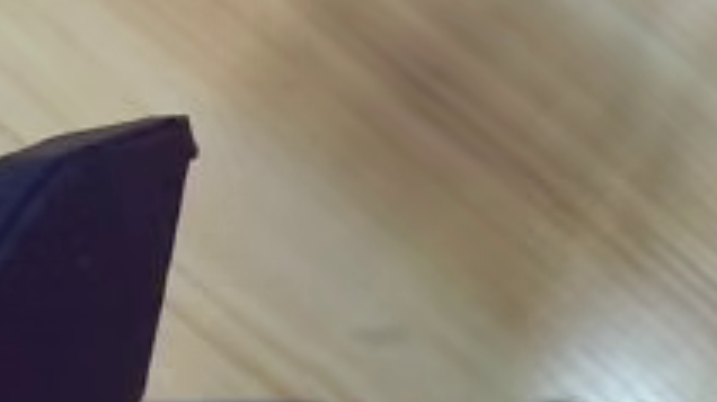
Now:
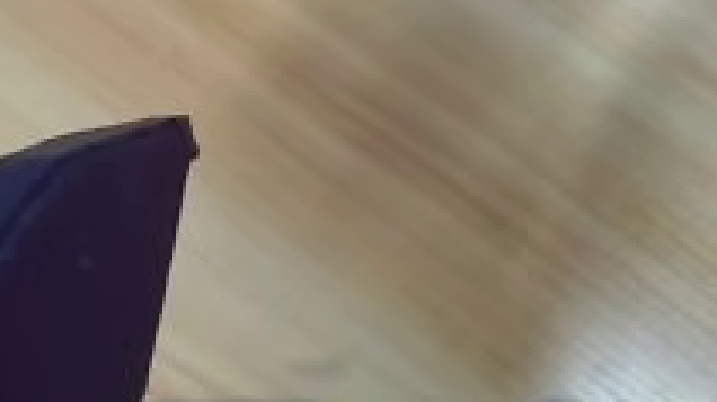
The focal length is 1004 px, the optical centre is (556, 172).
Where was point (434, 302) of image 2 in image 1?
[495, 277]
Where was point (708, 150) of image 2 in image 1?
out of view
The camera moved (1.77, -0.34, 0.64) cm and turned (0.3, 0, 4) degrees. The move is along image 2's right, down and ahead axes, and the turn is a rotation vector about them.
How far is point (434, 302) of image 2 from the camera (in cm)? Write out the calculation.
In image 1: (495, 277)
Lens distortion: small
Corrected for the turn = (495, 277) rotated by (-0.3, 0, -4) degrees = (503, 286)
Disparity in x = 503 - 434 = 69 px
Pixels from centre = 503 - 556 = -53 px
Depth = (focal length · move right - pixels from centre · move ahead) / disparity = (1004 · 1.77 - (-53) · 0.64) / 69 = (1777.08 - (-33.92)) / 69 = 1811 / 69 = 26.2 cm
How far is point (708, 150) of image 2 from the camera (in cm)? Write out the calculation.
In image 1: out of view, so can't triangulate
Depth by eye ≈ 26.7 cm
